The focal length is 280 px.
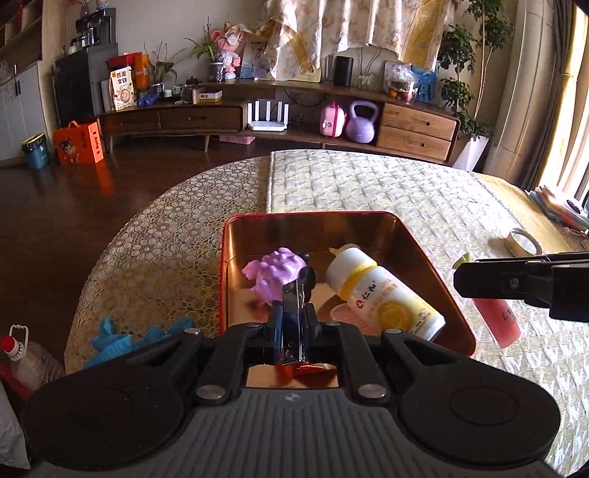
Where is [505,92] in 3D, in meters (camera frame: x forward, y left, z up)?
(1.233, -1.468, 1.045)

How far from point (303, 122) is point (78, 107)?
1.760 metres

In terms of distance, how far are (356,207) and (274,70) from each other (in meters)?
1.525

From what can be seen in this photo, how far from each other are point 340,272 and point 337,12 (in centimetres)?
175.1

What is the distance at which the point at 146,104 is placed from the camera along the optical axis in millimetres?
1537

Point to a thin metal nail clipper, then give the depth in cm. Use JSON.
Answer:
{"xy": [293, 300], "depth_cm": 14.5}

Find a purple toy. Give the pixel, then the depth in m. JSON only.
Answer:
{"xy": [274, 270], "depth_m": 0.223}

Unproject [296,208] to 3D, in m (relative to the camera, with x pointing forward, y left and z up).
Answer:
(0.391, -0.007, 0.053)

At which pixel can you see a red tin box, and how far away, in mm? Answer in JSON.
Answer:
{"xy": [405, 263], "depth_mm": 268}

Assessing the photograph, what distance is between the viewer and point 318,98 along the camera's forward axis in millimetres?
1691

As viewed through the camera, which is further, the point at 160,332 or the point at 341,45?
the point at 341,45

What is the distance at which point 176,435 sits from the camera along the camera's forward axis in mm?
43

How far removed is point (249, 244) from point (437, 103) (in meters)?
1.938

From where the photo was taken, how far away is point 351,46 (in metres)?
1.377

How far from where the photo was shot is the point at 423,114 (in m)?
1.392

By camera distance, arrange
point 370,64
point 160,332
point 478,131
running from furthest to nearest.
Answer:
1. point 370,64
2. point 478,131
3. point 160,332

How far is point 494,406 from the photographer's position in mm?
42

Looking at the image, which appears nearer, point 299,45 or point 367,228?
point 367,228

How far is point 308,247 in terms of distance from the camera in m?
0.298

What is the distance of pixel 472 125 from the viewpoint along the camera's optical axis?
1.369 m

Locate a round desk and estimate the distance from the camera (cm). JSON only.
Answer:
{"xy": [368, 191], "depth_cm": 44.6}
